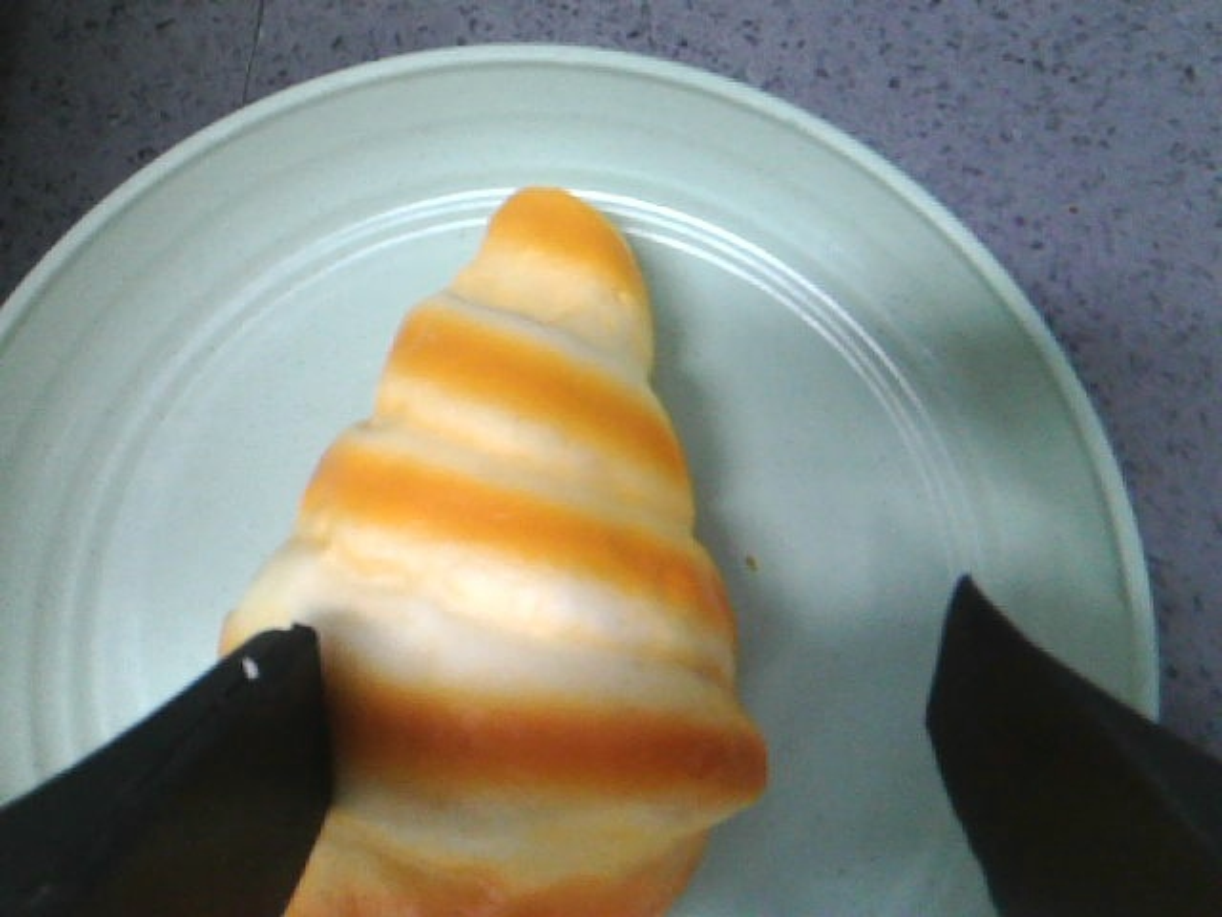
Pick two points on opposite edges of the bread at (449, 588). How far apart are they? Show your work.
True size ≈ 6.9 cm
Edges: (222, 648), (691, 526)
Apparent size = √((691 − 222)² + (648 − 526)²) = 485 px
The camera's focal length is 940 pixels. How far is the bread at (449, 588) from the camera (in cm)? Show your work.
Depth = focal length × true size ÷ apparent size = 940 × 6.9 ÷ 485 = 13.4 cm
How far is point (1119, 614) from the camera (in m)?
0.15
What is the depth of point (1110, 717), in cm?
8.7
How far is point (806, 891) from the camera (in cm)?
15.7
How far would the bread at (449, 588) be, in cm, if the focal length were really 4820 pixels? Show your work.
Depth = focal length × true size ÷ apparent size = 4820 × 6.9 ÷ 485 = 68.6 cm
